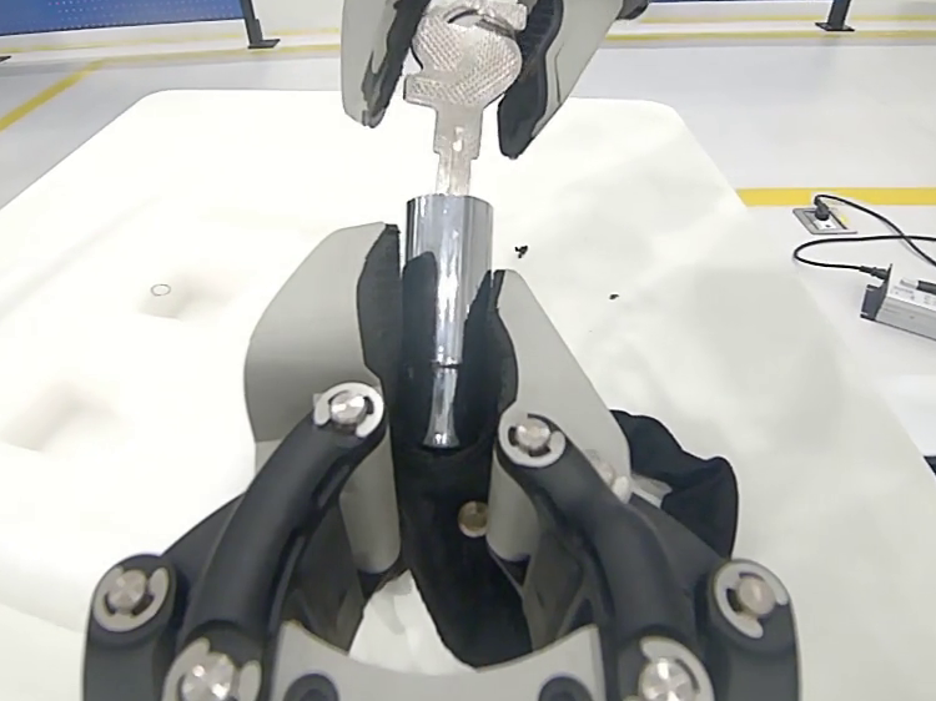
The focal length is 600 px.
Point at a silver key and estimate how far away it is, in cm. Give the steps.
Location: (464, 43)
Edge pixels: (405, 83), (493, 101)
Apparent size = √((493 - 405)² + (101 - 83)²) = 90 px
Real size ≈ 1.9 cm
Depth = focal length × real size / apparent size = 600 × 1.9 / 90 = 12.7 cm
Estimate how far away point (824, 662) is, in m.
0.205
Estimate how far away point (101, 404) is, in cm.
26.8
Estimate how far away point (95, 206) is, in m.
0.469
